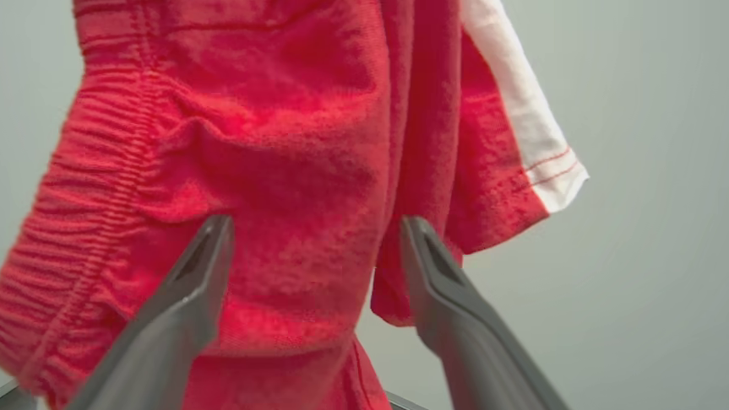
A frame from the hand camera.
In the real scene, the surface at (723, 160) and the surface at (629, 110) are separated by 11 cm, point to point.
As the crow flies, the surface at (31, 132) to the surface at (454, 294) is 62 cm.
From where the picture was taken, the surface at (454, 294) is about 9 cm away.
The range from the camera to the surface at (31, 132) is 48 cm.
